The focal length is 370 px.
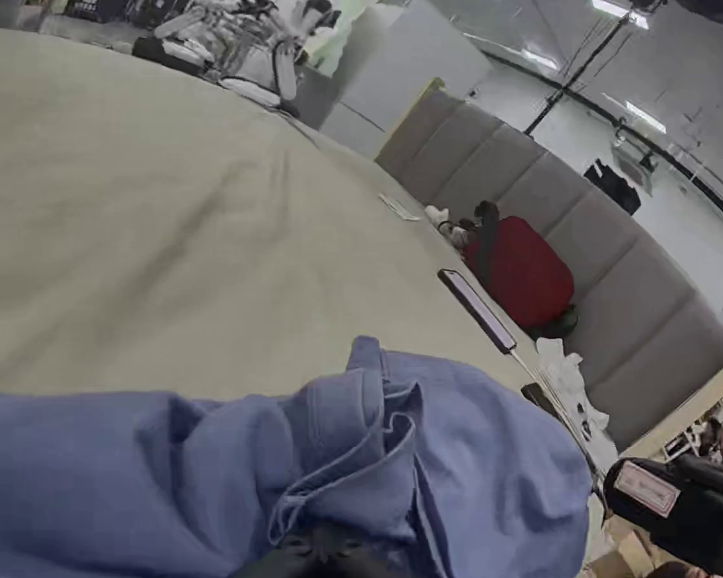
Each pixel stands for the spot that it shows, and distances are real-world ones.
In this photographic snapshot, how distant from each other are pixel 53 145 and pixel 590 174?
553.0 cm

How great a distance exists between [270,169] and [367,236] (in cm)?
14.7

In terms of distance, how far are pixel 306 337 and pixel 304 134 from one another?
0.745m

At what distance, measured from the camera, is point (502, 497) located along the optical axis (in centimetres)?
15.3

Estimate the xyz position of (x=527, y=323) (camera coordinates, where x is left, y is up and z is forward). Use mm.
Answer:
(-334, -57, 689)

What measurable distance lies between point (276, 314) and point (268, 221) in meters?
0.126

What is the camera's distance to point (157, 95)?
449 mm

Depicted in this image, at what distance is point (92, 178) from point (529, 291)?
28.09 inches

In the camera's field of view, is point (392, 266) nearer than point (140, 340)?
No

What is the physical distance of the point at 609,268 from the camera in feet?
2.243

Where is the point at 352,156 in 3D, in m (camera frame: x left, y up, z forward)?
(0.019, 0.372, 0.993)

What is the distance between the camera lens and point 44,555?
0.052 m

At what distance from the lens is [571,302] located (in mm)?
727

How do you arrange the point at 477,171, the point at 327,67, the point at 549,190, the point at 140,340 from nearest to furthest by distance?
the point at 140,340
the point at 549,190
the point at 477,171
the point at 327,67

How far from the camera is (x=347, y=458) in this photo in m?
0.105

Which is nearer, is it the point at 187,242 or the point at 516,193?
the point at 187,242

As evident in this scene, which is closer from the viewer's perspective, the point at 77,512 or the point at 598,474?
the point at 77,512

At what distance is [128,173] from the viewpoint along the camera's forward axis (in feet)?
0.758

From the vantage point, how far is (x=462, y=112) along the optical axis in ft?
3.300

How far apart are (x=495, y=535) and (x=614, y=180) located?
543.8 cm

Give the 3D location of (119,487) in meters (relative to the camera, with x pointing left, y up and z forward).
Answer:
(0.066, -0.051, 0.073)

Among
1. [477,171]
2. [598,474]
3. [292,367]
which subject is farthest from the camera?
[477,171]

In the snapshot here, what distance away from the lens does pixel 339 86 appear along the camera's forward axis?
116.64 inches
